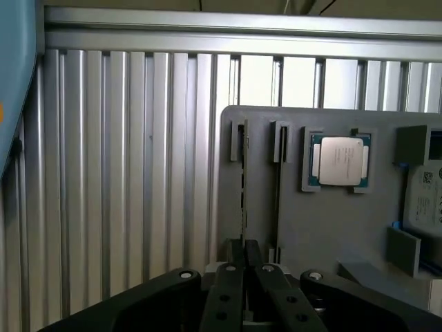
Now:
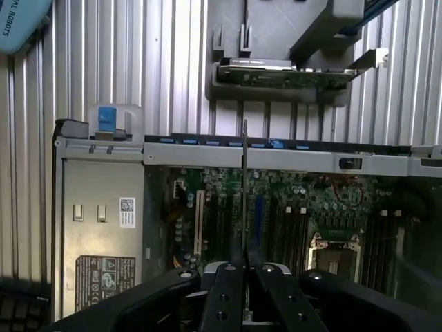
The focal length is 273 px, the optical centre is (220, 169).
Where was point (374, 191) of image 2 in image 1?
out of view
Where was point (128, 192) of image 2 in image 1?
out of view
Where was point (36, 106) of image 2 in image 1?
out of view
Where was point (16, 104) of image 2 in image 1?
out of view
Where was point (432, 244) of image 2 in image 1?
out of view
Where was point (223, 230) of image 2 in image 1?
out of view
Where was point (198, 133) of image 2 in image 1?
out of view
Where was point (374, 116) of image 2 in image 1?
out of view
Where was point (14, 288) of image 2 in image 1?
out of view
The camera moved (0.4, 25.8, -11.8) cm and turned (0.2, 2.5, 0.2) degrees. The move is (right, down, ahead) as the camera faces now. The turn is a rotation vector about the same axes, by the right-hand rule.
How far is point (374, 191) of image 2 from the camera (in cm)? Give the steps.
Same point in image 1: out of view, so can't triangulate
Depth by eye ≈ 38.7 cm
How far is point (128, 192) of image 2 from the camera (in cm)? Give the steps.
Same point in image 1: out of view, so can't triangulate
Depth by eye ≈ 22.6 cm
